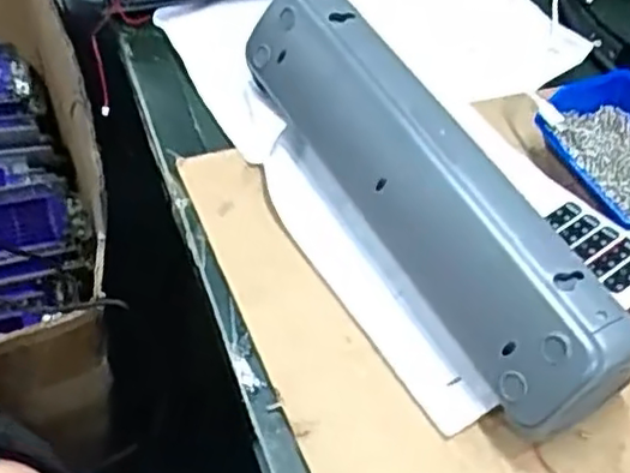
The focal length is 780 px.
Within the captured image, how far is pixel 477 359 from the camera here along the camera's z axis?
39.3cm

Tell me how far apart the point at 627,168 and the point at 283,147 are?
226 millimetres

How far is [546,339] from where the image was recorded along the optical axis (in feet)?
1.20

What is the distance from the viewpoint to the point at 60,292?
0.77 meters

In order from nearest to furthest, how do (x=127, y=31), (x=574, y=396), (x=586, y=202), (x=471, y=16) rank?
(x=574, y=396) < (x=586, y=202) < (x=127, y=31) < (x=471, y=16)

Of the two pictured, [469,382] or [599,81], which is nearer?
[469,382]

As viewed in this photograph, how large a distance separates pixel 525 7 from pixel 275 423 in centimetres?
38.3

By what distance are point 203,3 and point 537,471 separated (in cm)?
38.3

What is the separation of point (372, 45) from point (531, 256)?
158 millimetres

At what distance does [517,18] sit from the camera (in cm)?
60.2

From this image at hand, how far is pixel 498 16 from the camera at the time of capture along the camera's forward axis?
601 millimetres

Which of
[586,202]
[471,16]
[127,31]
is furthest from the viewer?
[471,16]

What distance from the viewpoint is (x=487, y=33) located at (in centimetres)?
61.0

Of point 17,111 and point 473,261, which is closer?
point 473,261

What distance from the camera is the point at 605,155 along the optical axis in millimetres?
511

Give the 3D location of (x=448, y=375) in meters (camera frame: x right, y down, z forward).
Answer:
(0.071, 0.074, 0.411)

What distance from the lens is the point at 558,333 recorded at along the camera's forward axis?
363 mm

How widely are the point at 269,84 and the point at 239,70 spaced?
3.65 inches

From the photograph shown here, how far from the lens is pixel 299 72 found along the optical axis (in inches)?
18.68

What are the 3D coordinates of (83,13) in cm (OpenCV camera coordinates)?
(-15.6, -15.0, 53.1)

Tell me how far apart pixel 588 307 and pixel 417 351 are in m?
0.10

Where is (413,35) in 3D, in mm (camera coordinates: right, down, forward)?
(81, -165, 640)

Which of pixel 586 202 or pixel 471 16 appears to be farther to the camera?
pixel 471 16
